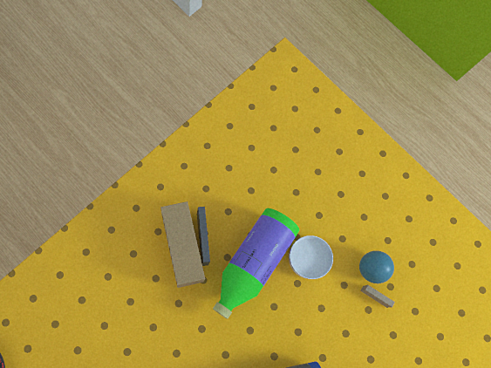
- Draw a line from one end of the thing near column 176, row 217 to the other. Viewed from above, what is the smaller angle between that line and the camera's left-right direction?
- 76°
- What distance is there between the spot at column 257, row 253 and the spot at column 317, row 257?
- 135 millimetres
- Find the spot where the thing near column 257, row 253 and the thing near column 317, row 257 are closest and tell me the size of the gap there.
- 9 millimetres
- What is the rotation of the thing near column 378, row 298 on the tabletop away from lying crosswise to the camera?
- 32°
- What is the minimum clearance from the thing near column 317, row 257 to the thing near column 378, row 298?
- 67 millimetres
